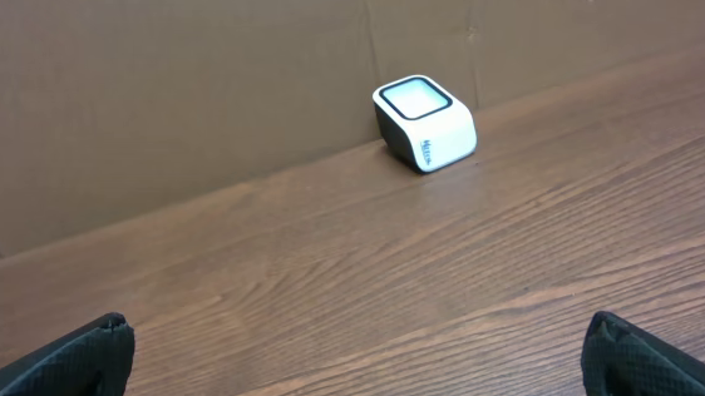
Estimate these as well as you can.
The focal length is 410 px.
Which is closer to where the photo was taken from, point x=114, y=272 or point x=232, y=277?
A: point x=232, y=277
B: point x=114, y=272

A

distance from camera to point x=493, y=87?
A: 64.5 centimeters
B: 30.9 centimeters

A

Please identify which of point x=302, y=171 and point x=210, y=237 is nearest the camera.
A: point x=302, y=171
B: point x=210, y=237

B

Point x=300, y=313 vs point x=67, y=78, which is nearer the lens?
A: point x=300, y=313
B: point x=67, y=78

A

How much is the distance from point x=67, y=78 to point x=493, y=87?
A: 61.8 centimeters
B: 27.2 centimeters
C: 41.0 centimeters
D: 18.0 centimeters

A

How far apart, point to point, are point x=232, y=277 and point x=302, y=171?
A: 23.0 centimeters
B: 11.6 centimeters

A

